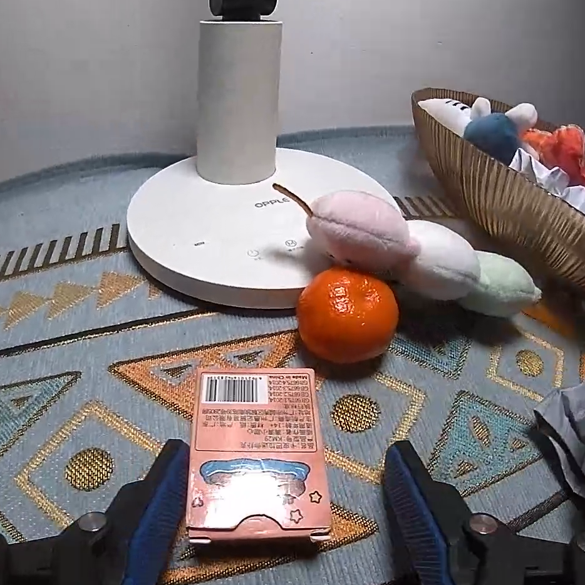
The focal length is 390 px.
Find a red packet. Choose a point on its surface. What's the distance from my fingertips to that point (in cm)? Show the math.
Where the fingertips would meet: pixel (285, 447), depth ~ 13.1 cm
Red packet: pixel (257, 450), depth ~ 10.8 cm
Ahead = object depth - fingertip depth = 10.8 - 13.1 = -2.3 cm
Right of the fingertips ~ -0.8 cm
Down from the fingertips ~ -0.5 cm
Distance = sqrt(ahead**2 + right**2 + down**2) = sqrt((-2.3)**2 + (-0.8)**2 + (-0.5)**2) = 2.5 cm
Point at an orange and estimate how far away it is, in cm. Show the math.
Pixel: (347, 312)
Edge pixels: (297, 303), (394, 331)
Size in the image = sqrt((394 - 297)**2 + (331 - 303)**2) = 101 px
Real size ~ 3.8 cm
Distance = focal length * real size / size in the image = 390 * 3.8 / 101 = 14.7 cm
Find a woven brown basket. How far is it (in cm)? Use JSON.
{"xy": [545, 233], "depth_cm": 15.0}
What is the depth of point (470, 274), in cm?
14.3
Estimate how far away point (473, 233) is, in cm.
23.5
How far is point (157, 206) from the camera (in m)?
0.196
